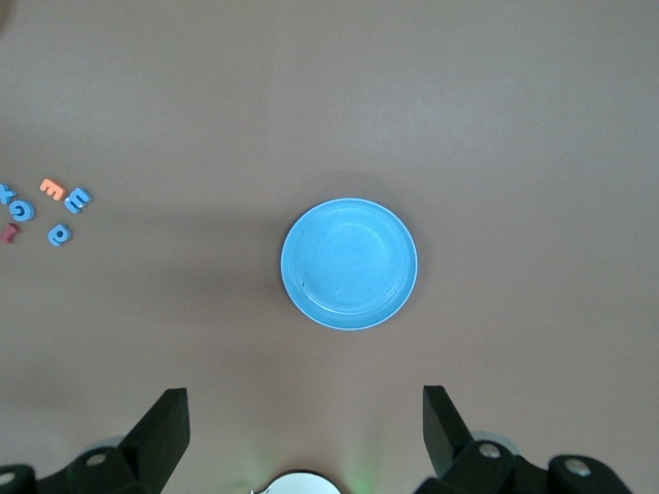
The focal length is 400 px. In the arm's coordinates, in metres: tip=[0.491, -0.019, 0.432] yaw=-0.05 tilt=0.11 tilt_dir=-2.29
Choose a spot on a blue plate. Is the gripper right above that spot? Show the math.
Blue plate: at (348, 254)
Where the gripper would land: (341, 230)
Gap right in the picture ≈ 0.011 m
Gap up in the picture ≈ -0.037 m
Picture right, in the arm's axes = (cos(yaw), sin(yaw)) = (cos(-0.05), sin(-0.05)) = (0.999, -0.050)
Picture up, in the arm's axes = (-sin(yaw), cos(yaw)) = (0.050, 0.999)
Move = gap right × picture right + gap up × picture up = 0.011 × (0.999, -0.050) + (-0.037) × (0.050, 0.999) = (0.009, -0.038) m
Goal = tip + move = (0.491, -0.019) + (0.009, -0.038) = (0.500, -0.057) m
Distance to move = √(0.009² + (-0.038)²) = 0.039 m
Lined up (within 0.02 m)? 0.039 ≥ 0.02, so no
